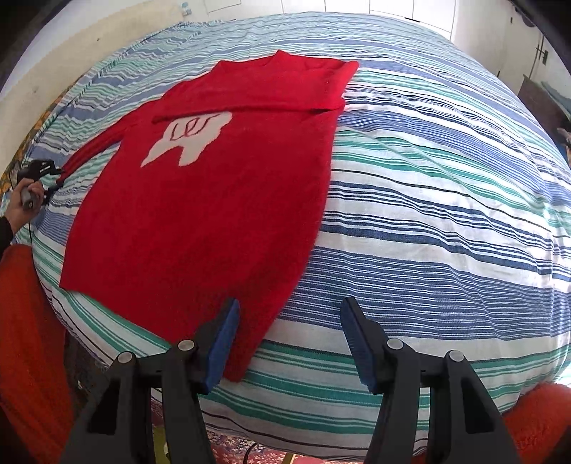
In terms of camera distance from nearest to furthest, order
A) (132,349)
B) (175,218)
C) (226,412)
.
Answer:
1. (226,412)
2. (132,349)
3. (175,218)

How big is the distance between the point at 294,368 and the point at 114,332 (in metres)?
0.15

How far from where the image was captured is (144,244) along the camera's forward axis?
16.1cm

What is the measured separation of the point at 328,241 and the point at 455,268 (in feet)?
0.31

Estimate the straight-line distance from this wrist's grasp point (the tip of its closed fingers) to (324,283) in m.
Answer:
0.02

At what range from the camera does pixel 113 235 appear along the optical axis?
174mm

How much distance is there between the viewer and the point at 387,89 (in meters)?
0.23

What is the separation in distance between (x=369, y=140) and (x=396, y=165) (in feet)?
0.12

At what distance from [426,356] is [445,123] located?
10.51 inches

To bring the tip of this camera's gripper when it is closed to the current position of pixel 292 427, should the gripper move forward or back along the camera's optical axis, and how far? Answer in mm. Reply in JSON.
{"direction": "back", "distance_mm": 37}

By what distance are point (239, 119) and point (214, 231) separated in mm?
149

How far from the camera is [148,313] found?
0.13m

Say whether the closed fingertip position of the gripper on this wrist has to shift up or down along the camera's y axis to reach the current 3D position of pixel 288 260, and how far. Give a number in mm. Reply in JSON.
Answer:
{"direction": "up", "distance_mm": 26}

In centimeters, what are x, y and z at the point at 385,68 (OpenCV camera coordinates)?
(16.8, -30.1, 25.8)

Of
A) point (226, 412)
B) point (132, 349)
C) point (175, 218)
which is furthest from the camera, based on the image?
point (175, 218)

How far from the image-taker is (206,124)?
22.9cm

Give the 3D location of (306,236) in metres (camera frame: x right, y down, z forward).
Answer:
(0.012, -0.004, 0.144)

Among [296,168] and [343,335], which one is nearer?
[343,335]

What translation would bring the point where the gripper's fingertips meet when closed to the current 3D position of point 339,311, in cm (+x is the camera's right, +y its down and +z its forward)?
(2.9, 0.3, -0.8)

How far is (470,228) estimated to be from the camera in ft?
0.43

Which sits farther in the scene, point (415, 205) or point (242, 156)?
point (242, 156)

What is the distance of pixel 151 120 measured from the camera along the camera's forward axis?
278mm

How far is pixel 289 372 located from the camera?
10.9cm

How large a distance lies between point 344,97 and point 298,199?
0.18 metres

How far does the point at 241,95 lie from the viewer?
25.3 cm

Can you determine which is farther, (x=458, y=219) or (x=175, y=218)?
(x=175, y=218)

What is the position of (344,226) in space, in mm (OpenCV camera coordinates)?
(38, -12, 145)
